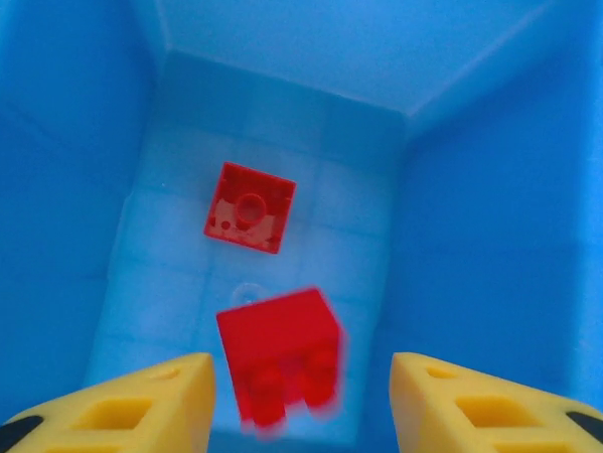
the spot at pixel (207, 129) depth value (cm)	18.7
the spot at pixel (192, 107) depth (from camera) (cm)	18.6
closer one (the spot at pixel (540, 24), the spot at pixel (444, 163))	spot at pixel (540, 24)
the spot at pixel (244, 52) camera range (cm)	17.8
